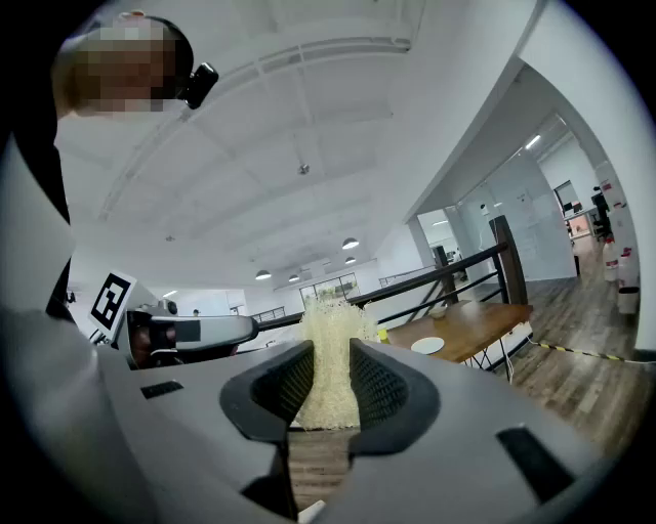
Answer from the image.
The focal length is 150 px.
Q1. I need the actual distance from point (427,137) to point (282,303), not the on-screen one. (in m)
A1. About 6.245 metres

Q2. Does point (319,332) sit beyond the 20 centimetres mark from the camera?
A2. No

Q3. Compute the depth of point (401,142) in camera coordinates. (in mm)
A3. About 2177 millimetres

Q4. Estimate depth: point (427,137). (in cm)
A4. About 155.7 centimetres

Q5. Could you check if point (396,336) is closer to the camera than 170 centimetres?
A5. Yes

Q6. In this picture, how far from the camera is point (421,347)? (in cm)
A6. About 63.8 centimetres

